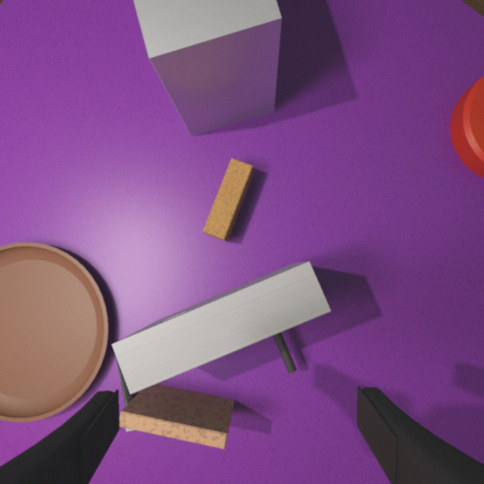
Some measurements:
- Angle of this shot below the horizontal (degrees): 85°
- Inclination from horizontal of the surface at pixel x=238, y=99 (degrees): 90°
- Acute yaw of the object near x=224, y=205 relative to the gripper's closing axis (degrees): 68°
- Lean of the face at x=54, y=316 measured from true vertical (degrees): 90°
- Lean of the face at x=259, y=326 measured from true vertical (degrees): 90°
